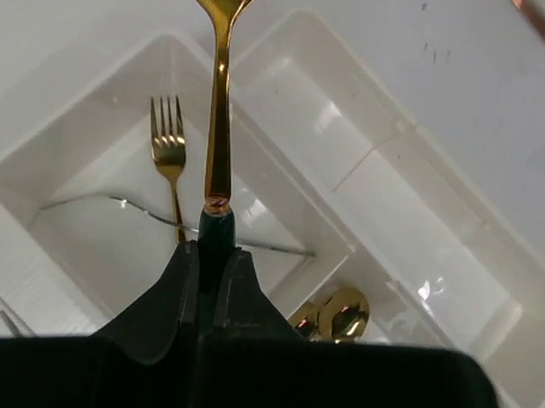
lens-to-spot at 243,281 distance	4.4 in
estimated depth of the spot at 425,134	13.2 in
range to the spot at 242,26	14.4 in
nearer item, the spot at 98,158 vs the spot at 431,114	the spot at 98,158
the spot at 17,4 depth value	12.6 in
